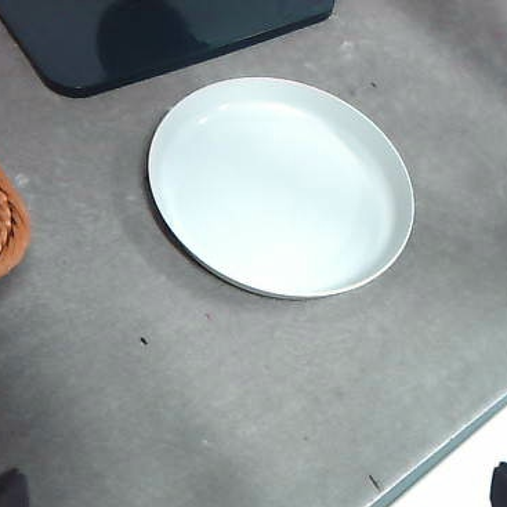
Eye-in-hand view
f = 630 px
To pick up the plate at pixel x=283, y=189, how wide is it across, in cm? Roughly is fine. Digits only.
19

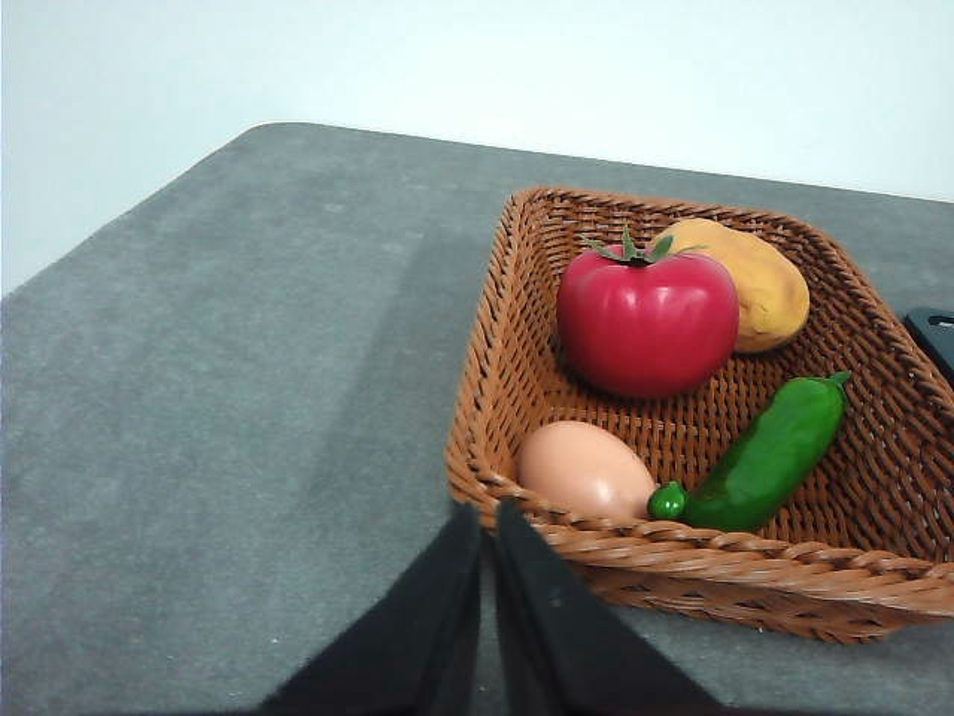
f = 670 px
To pick up the red tomato at pixel x=647, y=331, how wide is it across, in cm? Roughly is fine. Digits only.
8

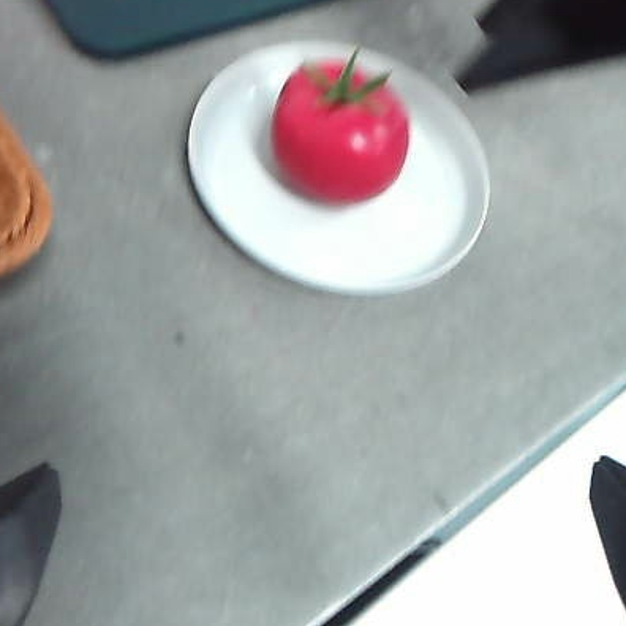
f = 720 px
To pick up the tomato at pixel x=339, y=125, how wide is it across, in cm? Roughly is fine. Digits only.
8

